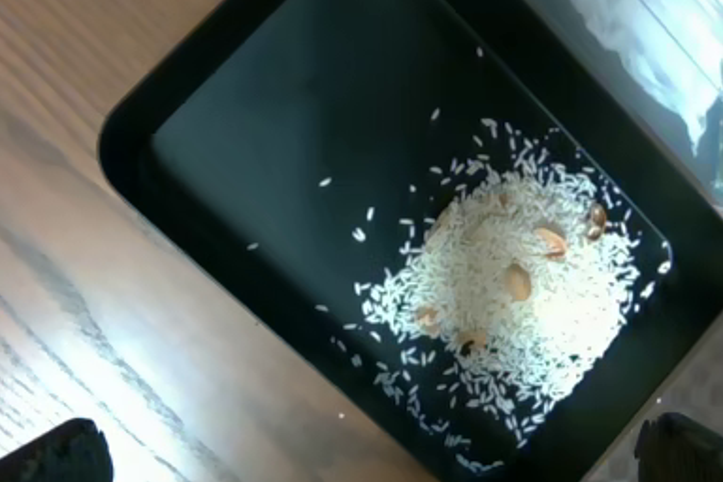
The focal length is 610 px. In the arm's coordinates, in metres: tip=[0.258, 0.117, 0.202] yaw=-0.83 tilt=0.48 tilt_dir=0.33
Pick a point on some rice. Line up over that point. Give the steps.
Rice: at (558, 305)
Where the gripper would land: (279, 294)
Error right in the picture ≈ 0.148 m
Error up in the picture ≈ -0.008 m
Picture right, in the arm's axes = (cos(yaw), sin(yaw)) = (cos(-0.83), sin(-0.83)) = (0.675, -0.738)
Picture up, in the arm's axes = (-sin(yaw), cos(yaw)) = (0.738, 0.675)
Move = error right · picture right + error up · picture up = 0.148 · (0.675, -0.738) + (-0.008) · (0.738, 0.675) = (0.094, -0.115) m
Goal = tip + move = (0.258, 0.117) + (0.094, -0.115) = (0.352, 0.002) m
Distance to move = √(0.094² + (-0.115)²) = 0.149 m
Already lined up (within 0.02 m)? 0.149 ≥ 0.02, so no
